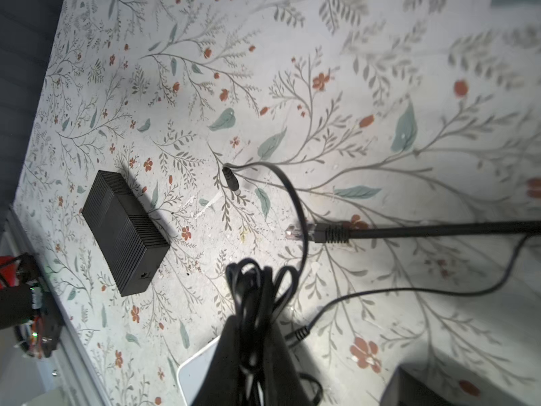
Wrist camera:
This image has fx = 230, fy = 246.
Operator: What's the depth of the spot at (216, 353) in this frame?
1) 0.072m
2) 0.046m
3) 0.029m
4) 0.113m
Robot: 1)
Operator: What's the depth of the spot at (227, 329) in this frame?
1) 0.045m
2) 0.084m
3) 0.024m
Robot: 2)
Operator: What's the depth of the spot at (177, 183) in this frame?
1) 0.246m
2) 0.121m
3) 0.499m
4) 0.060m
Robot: 1)
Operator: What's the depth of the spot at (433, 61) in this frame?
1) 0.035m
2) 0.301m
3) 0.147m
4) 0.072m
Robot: 3)
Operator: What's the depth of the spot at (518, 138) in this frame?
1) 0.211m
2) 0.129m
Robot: 2)
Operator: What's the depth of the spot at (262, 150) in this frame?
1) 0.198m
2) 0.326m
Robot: 1)
